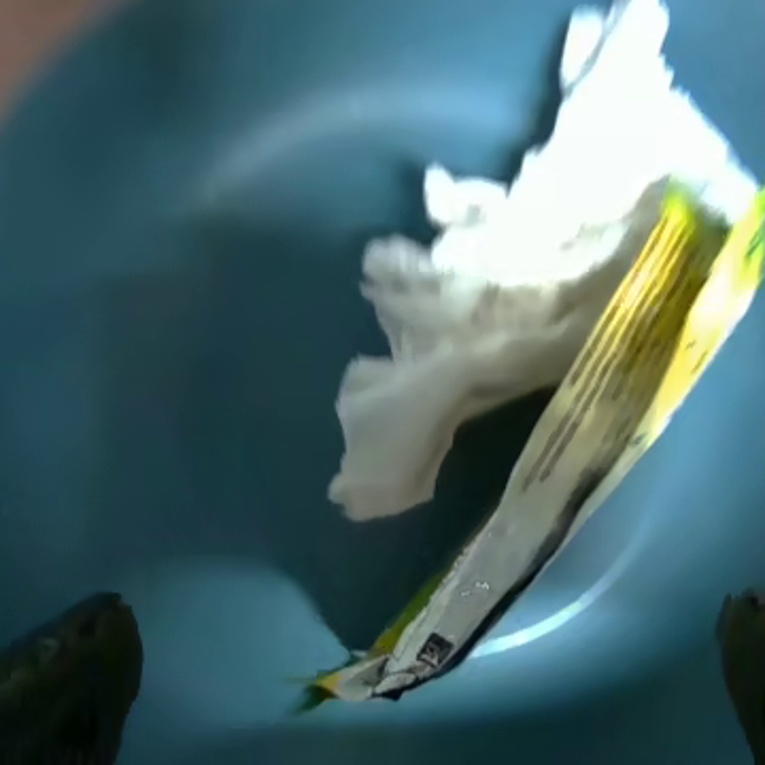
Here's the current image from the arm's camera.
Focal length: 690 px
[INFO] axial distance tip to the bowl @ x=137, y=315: 87 mm
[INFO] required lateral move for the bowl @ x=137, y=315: left
